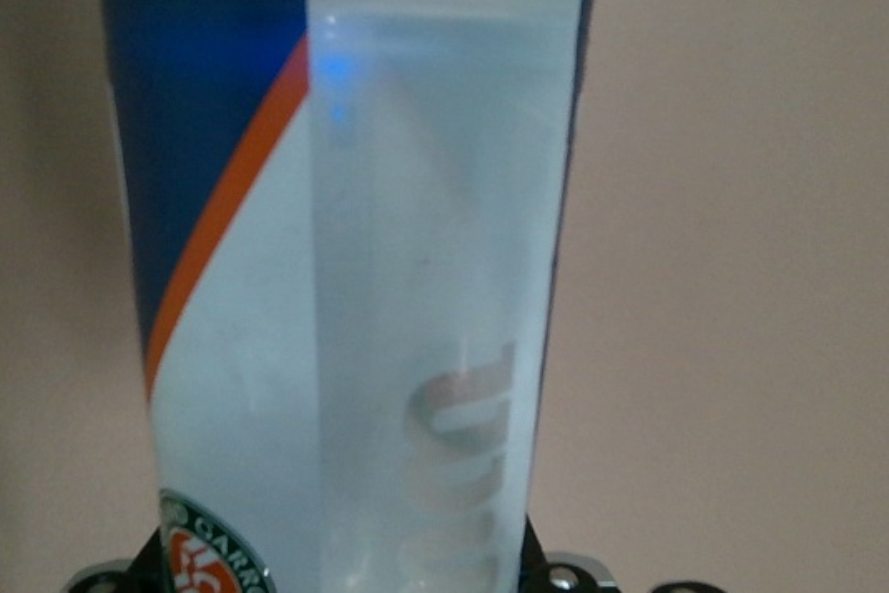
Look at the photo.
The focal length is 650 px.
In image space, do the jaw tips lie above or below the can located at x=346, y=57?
below
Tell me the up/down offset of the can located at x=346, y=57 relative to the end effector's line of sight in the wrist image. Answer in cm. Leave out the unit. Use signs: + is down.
-9.7
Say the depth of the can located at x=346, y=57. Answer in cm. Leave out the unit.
7.9
